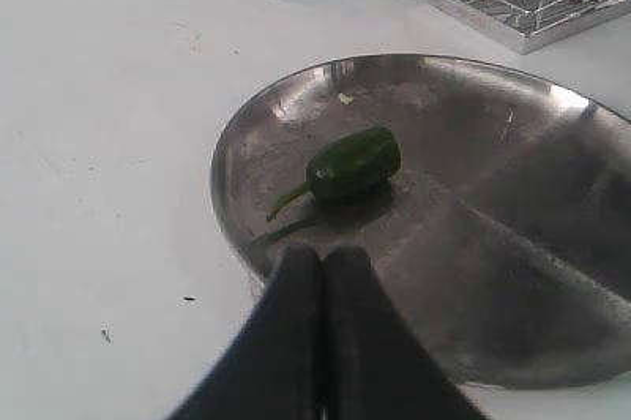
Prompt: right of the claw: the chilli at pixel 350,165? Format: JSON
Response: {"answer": true}

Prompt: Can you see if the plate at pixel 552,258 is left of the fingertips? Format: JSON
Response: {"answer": false}

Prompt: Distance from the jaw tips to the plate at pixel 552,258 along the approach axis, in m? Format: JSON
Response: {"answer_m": 0.220}

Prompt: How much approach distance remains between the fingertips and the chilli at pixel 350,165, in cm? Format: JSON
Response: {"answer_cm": 25.4}

